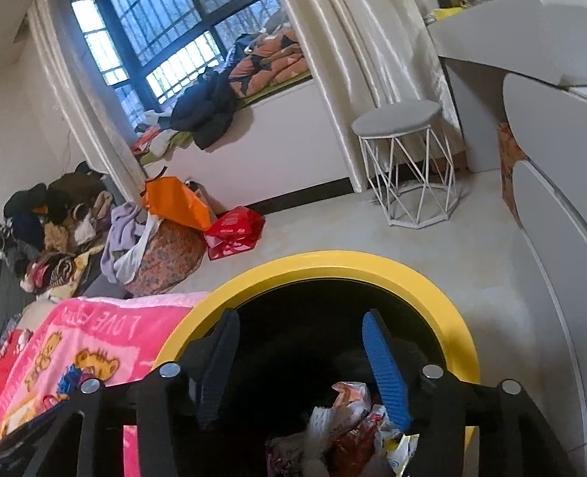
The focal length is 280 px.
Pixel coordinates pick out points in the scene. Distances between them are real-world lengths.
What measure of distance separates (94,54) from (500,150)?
2.969 meters

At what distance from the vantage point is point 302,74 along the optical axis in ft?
3.747

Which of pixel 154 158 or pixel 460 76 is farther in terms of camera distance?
pixel 154 158

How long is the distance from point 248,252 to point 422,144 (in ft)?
3.271

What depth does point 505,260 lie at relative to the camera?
72.3 centimetres

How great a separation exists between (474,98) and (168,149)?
1.707 meters

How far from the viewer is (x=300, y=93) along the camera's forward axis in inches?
47.85

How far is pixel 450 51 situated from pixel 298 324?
96.6 cm

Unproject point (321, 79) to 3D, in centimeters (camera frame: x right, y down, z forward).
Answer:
(10.4, -60.9, 95.5)

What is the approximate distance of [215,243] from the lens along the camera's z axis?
5.177ft

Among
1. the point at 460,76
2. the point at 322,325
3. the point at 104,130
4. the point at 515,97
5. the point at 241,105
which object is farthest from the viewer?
the point at 104,130

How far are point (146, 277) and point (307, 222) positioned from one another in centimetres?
92.8

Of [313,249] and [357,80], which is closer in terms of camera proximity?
[357,80]

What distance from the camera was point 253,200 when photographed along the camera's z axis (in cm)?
169.6

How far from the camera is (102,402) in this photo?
0.178ft

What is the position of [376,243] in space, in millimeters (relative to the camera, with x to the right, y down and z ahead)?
(333, 18, 1102)

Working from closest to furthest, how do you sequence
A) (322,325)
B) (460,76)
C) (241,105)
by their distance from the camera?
(322,325) → (460,76) → (241,105)

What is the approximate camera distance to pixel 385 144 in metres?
1.023

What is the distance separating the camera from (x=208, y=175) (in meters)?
1.658

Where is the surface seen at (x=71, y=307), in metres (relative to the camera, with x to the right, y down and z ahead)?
(-0.621, 0.185, 0.592)

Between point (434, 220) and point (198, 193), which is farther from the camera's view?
point (198, 193)

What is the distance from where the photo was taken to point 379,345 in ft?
0.305

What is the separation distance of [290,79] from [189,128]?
641mm
